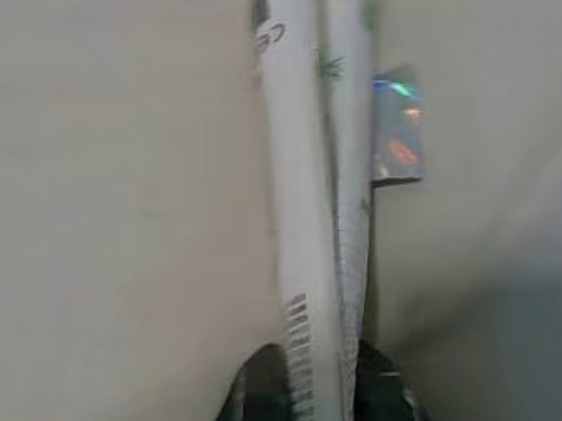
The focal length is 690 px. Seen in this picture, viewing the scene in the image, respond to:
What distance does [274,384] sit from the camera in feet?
0.290

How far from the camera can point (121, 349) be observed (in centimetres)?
11.4

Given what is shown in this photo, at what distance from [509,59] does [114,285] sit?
0.255 ft

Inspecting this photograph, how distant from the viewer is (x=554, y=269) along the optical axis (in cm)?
10.5

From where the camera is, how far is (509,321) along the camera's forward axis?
105 mm

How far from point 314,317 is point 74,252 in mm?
54

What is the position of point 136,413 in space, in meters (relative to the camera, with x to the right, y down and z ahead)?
(-0.024, 0.033, 0.109)

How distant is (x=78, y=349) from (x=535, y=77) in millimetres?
90

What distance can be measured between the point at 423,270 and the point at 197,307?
0.038 meters

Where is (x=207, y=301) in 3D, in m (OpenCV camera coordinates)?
(-0.013, 0.015, 0.114)

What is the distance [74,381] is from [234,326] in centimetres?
2.9

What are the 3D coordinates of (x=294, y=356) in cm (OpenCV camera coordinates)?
(0.2, 2.0, 9.1)

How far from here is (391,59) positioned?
0.404ft

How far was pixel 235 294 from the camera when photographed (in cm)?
11.4

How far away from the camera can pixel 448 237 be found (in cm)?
11.1

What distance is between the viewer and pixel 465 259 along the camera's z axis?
109mm

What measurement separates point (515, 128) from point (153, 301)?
0.067 metres

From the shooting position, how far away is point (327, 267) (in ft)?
0.304
